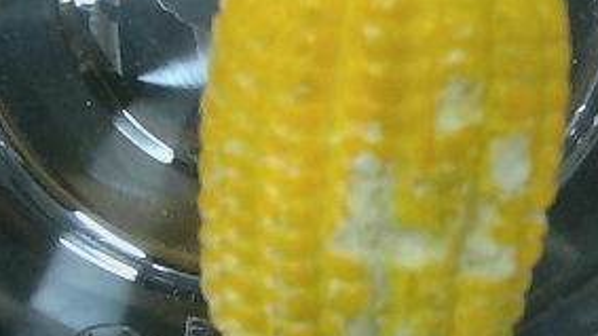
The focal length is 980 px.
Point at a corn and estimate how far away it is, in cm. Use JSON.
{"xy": [385, 106], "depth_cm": 12.4}
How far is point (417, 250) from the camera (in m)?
0.131
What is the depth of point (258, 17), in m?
0.130
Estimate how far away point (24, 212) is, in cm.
27.7
